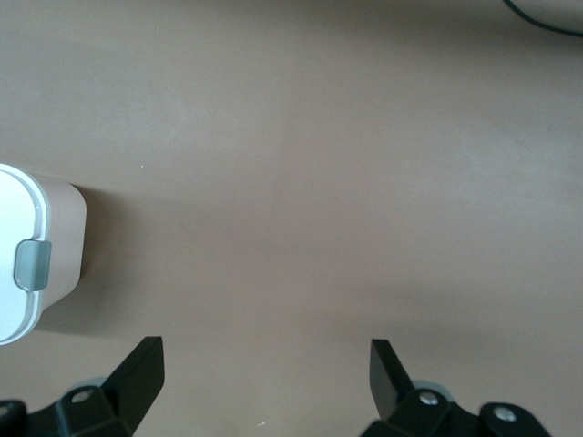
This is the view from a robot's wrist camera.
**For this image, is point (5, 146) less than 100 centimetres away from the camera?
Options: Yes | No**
Yes

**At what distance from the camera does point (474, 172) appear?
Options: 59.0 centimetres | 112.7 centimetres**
59.0 centimetres

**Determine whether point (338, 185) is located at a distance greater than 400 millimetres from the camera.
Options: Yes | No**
Yes

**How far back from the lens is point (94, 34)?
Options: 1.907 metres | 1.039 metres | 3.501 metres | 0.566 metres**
0.566 metres

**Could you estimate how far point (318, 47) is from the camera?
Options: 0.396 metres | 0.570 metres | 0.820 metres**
0.570 metres

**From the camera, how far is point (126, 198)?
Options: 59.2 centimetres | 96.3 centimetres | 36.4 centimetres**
59.2 centimetres

